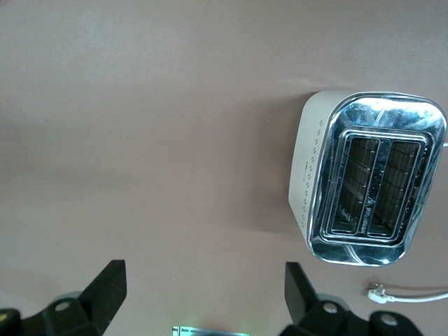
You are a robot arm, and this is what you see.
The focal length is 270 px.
Relative to the end effector, the toaster located at (367, 150) falls on the right.
Projected onto the approach axis, the distance from the fingertips to the toaster located at (367, 150) comes to 204 millimetres.
